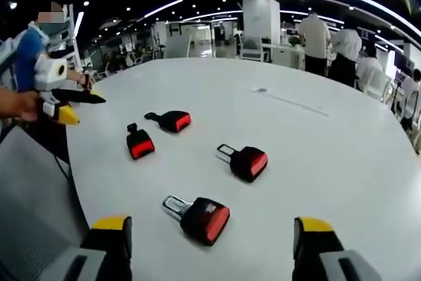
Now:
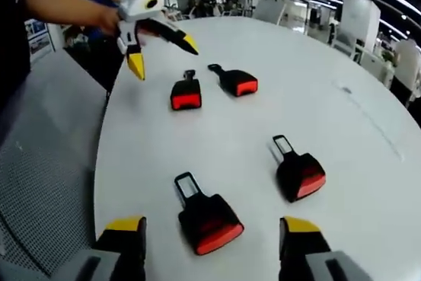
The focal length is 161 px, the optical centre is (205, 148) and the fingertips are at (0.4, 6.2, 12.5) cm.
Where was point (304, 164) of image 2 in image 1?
[246, 154]
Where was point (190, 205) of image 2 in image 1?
[184, 211]
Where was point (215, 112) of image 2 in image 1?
[166, 149]
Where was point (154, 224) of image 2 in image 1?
[163, 241]
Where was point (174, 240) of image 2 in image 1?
[184, 244]
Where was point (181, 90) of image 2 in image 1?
[135, 141]
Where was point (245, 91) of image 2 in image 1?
[182, 125]
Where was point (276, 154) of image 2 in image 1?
[224, 158]
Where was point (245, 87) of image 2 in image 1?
[182, 122]
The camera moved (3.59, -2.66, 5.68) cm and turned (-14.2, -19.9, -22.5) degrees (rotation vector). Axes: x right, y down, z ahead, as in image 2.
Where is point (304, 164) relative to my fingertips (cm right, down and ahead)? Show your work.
In image 1: (246, 154)
Lens distortion: too large to triangulate
Estimated depth ≈ 15.4 cm
Right of the camera ≈ 10.9 cm
Down from the camera ≈ 1.7 cm
From the fingertips = (right, down, depth) − fingertips = (10.9, 1.7, 15.4) − (0.4, 6.2, 12.5) = (10.5, -4.5, 2.9) cm
Is that point where the fingertips would close? no
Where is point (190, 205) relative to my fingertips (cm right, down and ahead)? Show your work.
In image 1: (184, 211)
Lens distortion: small
Corrected for the turn = (184, 211) rotated by (14.2, 19.9, 22.5) degrees = (225, 167)
Shift in y = 167 − 205 = -38 px
Pixels from centre = 167 − 148 = 19 px
Depth = (focal length × move down − pixels from centre × move ahead) / shift = (161 × (-2.66) − 19 × 5.68) / (-38) = (-428.26 − 107.92) / (-38) = -536.18 / (-38) = 14.1 cm
Right of the camera ≈ -1.4 cm
Down from the camera ≈ 5.3 cm
From the fingertips = (right, down, depth) − fingertips = (-1.4, 5.3, 14.1) − (0.4, 6.2, 12.5) = (-1.8, -0.9, 1.6) cm
Is that point where the fingertips would close? no
